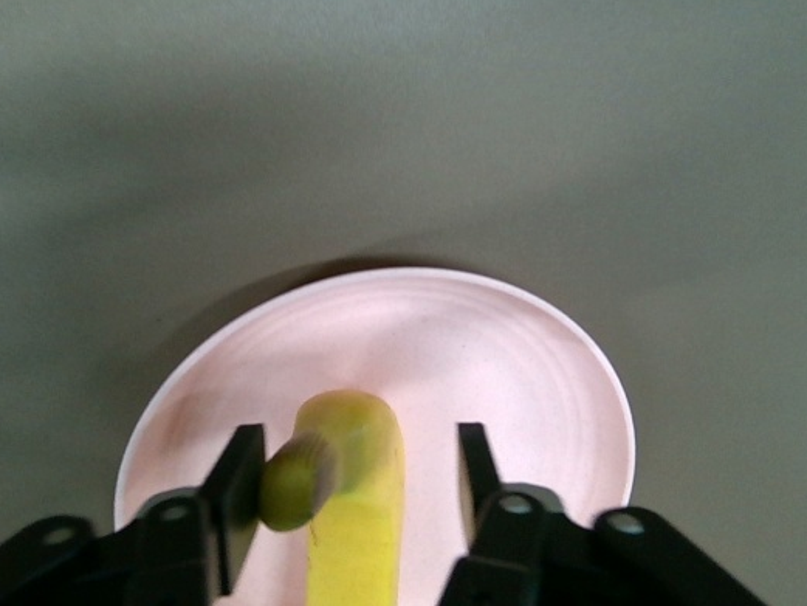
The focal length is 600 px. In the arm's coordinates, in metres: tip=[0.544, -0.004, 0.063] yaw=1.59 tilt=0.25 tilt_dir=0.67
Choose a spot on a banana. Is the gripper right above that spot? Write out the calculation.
Banana: at (352, 512)
Where the gripper would land: (354, 413)
Gap right in the picture ~ -0.003 m
Gap up in the picture ~ -0.020 m
Picture right, in the arm's axes = (cos(yaw), sin(yaw)) = (cos(1.59), sin(1.59)) = (-0.019, 1.000)
Picture up, in the arm's axes = (-sin(yaw), cos(yaw)) = (-1.000, -0.019)
Move = gap right * picture right + gap up * picture up = -0.003 * (-0.019, 1.000) + (-0.020) * (-1.000, -0.019) = (0.020, -0.003) m
Target = tip + move = (0.544, -0.004) + (0.020, -0.003) = (0.564, -0.007) m
Length of the move = sqrt(0.020**2 + (-0.003)**2) = 0.02022 m
Lined up (within 0.02 m)? 0.02022 >= 0.02, so no
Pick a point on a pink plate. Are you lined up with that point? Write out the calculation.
Pink plate: at (522, 358)
Where the gripper would land: (354, 413)
Gap right in the picture ~ 0.067 m
Gap up in the picture ~ -0.007 m (as if seen from straight overhead; perspective puts the point's pixel above the landing spot)
Picture right, in the arm's axes = (cos(yaw), sin(yaw)) = (cos(1.59), sin(1.59)) = (-0.019, 1.000)
Picture up, in the arm's axes = (-sin(yaw), cos(yaw)) = (-1.000, -0.019)
Move = gap right * picture right + gap up * picture up = 0.067 * (-0.019, 1.000) + (-0.007) * (-1.000, -0.019) = (0.006, 0.067) m
Target = tip + move = (0.544, -0.004) + (0.006, 0.067) = (0.550, 0.063) m
Length of the move = sqrt(0.006**2 + 0.067**2) = 0.067 m
Lined up (within 0.02 m)? 0.067 >= 0.02, so no
